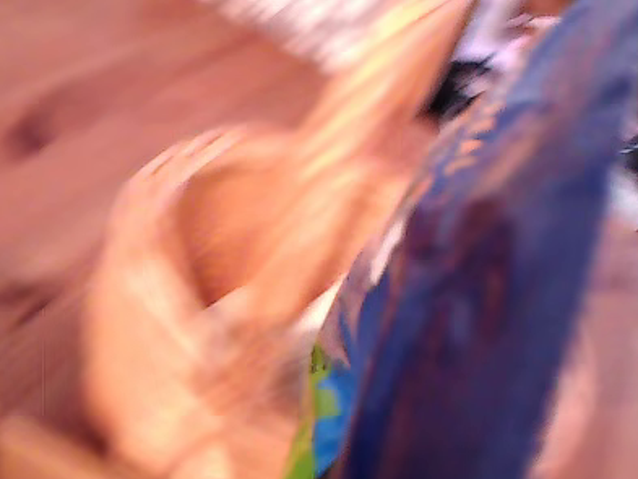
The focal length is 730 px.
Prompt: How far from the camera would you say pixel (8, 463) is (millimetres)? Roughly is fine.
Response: approximately 280 millimeters

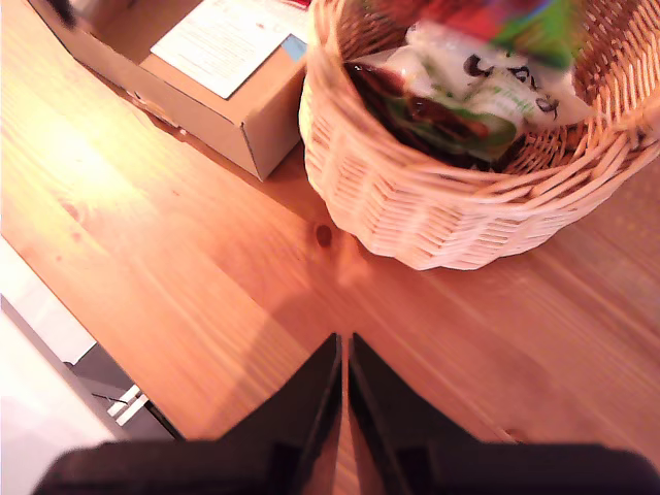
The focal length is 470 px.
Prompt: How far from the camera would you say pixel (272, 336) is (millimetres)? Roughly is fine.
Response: approximately 301 millimeters

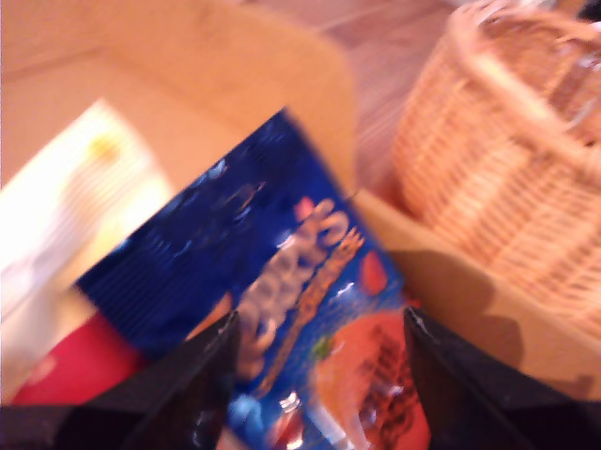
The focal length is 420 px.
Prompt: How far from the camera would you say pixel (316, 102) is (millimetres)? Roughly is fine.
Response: approximately 220 millimeters

